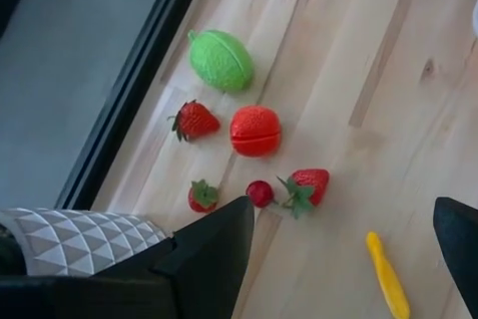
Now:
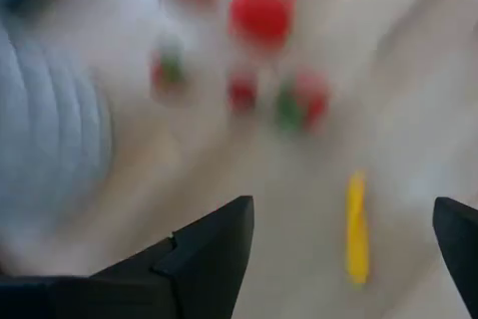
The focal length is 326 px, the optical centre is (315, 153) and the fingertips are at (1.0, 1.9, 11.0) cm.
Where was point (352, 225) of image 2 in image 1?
[381, 274]
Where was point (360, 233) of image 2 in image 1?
[391, 280]
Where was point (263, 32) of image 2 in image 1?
[260, 147]
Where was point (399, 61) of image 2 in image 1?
[372, 130]
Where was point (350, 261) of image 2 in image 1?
[390, 306]
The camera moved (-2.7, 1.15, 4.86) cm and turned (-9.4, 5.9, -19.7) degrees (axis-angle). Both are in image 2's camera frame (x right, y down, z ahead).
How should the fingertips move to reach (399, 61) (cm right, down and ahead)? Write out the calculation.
In image 1: (372, 130)
Lens distortion: small
Without the rotation = (372, 130) rotated by (9.4, -5.9, 19.7) degrees = (353, 92)
Shift in x = 353 − 399 = -46 px
Pixels from centre = 353 − 315 = 38 px
Depth = (focal length × move right − pixels from centre × move ahead) / shift = (326 × (-2.7) − 38 × 4.86) / (-46) = (-880.2 − 184.68) / (-46) = -1064.88 / (-46) = 23.1 cm
Right of the camera = (x − centre x) × depth / focal length = (399 − 315) × 23.1 / 326 = 6.0 cm
Down from the camera = (y − centre y) × depth / focal length = (61 − 153) × 23.1 / 326 = -6.5 cm
Offset = (right, down, depth) − fingertips = (6.0, -6.5, 23.1) − (1.0, 1.9, 11.0) = (5.0, -8.4, 12.1) cm
Between the fingers? no
